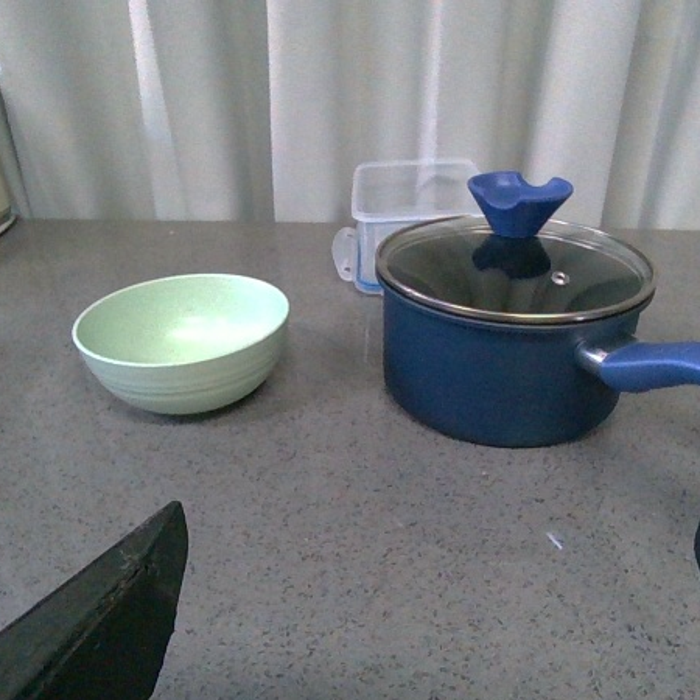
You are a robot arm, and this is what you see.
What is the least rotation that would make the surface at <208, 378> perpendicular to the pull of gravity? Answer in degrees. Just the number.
78

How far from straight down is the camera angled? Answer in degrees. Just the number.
62

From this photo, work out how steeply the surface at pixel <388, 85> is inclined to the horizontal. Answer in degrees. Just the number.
90

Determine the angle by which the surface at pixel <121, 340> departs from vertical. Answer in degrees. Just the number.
26

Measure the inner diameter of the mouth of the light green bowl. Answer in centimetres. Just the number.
13

